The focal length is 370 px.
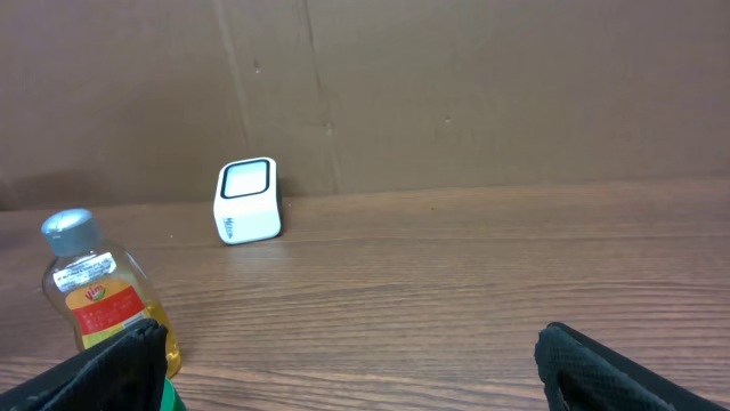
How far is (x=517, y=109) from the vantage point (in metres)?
0.545

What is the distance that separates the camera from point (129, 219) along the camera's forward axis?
677 millimetres

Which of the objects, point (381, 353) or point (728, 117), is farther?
point (728, 117)

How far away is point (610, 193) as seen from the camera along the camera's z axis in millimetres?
529

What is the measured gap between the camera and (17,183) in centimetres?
80.9

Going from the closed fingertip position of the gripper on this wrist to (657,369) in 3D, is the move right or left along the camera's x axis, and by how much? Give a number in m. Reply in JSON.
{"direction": "right", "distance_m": 0.222}

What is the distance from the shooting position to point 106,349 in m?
0.074

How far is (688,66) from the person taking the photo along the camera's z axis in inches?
19.04

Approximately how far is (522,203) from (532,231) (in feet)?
0.263

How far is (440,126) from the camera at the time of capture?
0.577m

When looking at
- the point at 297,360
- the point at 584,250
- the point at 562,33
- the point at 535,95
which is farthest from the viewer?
the point at 535,95

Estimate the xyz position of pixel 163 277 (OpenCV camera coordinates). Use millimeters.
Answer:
(-258, 97, 479)

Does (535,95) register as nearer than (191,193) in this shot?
Yes

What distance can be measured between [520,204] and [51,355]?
1.936ft

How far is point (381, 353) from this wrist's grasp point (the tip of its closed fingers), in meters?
0.247

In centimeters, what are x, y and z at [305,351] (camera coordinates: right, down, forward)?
(-5.1, 13.4, 33.6)

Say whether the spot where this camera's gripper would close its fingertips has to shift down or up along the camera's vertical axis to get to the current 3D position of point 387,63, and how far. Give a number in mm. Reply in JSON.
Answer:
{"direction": "up", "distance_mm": 244}

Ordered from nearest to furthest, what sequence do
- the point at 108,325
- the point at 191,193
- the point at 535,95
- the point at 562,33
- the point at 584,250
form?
the point at 108,325, the point at 584,250, the point at 562,33, the point at 535,95, the point at 191,193

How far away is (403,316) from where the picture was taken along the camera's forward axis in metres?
0.360

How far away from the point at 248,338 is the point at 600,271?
14.36 inches

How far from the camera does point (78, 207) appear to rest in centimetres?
80.5

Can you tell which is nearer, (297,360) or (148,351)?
(148,351)

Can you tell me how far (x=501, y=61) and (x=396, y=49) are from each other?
15.0 cm

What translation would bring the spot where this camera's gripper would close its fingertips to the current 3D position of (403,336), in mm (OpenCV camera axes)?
(38, 86, 242)

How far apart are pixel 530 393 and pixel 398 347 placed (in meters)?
0.108

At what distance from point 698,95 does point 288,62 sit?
581 millimetres

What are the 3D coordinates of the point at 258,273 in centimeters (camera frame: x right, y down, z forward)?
(-12.9, 8.7, 46.2)
